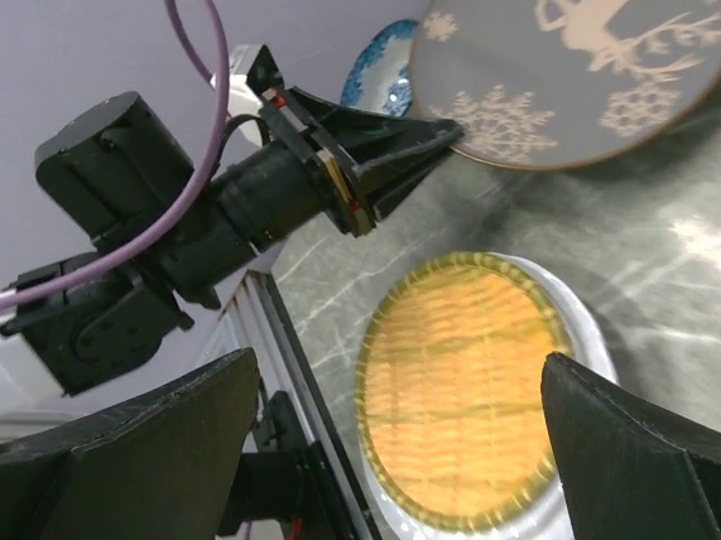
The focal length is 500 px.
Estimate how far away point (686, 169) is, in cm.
29.9
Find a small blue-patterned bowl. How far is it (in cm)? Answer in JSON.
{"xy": [376, 87], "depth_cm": 48.9}
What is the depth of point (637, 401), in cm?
10.0
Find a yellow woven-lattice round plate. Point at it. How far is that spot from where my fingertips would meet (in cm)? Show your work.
Where the fingertips would meet: pixel (395, 362), depth ~ 14.9 cm
Yellow woven-lattice round plate: pixel (458, 341), depth ~ 34.0 cm
Ahead = object depth - fingertip depth = 34.0 - 14.9 = 19.1 cm
Right of the fingertips ~ 3.6 cm
Down from the fingertips ~ 0.9 cm
Distance = sqrt(ahead**2 + right**2 + down**2) = sqrt(19.1**2 + 3.6**2 + 0.9**2) = 19.5 cm
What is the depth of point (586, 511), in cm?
10.9
